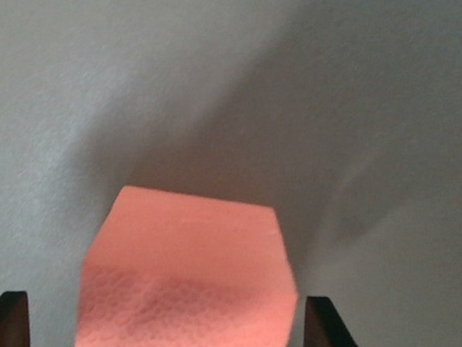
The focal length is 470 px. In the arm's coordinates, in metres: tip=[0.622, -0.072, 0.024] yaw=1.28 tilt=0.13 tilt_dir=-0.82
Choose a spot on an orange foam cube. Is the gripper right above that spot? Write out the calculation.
Orange foam cube: pixel (183, 320)
Spot straight below the gripper: (167, 320)
Error right in the picture ~ 0.010 m
Error up in the picture ~ 0.019 m
Picture right, in the arm's axes = (cos(yaw), sin(yaw)) = (cos(1.28), sin(1.28)) = (0.287, 0.958)
Picture up, in the arm's axes = (-sin(yaw), cos(yaw)) = (-0.958, 0.287)
Move = error right * picture right + error up * picture up = 0.010 * (0.287, 0.958) + 0.019 * (-0.958, 0.287) = (-0.015, 0.015) m
Target = tip + move = (0.622, -0.072) + (-0.015, 0.015) = (0.607, -0.057) m
Distance to move = sqrt((-0.015)**2 + 0.015**2) = 0.021 m
Lined up (within 0.02 m)? 0.021 >= 0.02, so no
